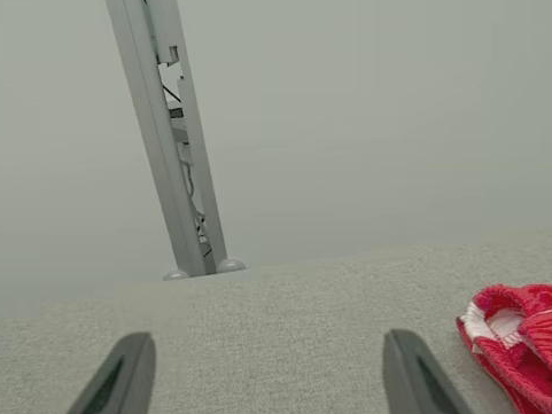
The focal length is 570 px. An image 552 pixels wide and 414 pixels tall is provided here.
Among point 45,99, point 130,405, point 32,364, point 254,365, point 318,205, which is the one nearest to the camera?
point 130,405

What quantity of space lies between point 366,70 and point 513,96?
0.566 ft

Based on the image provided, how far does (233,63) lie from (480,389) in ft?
1.611

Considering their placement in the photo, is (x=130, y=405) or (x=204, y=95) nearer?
(x=130, y=405)

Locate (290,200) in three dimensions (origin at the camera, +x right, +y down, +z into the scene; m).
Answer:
(0.017, -0.007, 0.717)

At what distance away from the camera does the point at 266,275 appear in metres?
0.407

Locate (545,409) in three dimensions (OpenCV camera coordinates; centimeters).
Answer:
(9.8, 7.4, 19.9)

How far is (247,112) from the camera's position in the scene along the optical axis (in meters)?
0.678

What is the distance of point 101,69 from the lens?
25.49 inches

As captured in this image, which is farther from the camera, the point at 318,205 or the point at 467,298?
the point at 318,205

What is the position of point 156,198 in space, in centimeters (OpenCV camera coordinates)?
(-14.8, -0.9, 70.3)

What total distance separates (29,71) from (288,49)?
285 millimetres

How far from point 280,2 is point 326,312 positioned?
0.406 m

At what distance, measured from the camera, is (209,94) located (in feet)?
2.200

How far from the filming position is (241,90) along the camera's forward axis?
0.669 metres

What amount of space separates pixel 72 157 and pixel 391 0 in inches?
15.57

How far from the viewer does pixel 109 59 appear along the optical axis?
2.117 ft

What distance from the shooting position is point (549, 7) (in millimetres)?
647

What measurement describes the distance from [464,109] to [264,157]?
0.776ft

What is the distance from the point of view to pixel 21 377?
0.313 metres

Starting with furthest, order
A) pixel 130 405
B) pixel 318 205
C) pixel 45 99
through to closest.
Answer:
pixel 318 205 → pixel 45 99 → pixel 130 405

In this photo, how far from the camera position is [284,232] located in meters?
0.734
